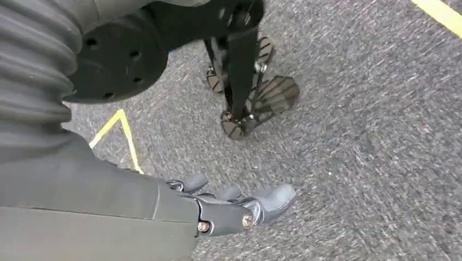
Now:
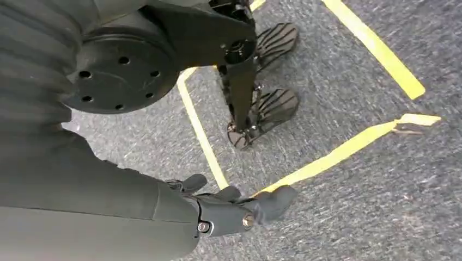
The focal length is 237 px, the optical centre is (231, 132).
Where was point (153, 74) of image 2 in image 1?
moved
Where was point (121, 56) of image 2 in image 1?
moved
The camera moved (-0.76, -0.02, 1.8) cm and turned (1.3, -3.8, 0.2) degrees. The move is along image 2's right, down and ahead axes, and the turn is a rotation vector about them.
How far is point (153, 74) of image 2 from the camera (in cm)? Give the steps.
Match in image 1: it moved, so can't triangulate
Depth by eye ≈ 18.6 cm
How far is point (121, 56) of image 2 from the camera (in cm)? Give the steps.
Match in image 1: it moved, so can't triangulate
Depth by eye ≈ 15.9 cm
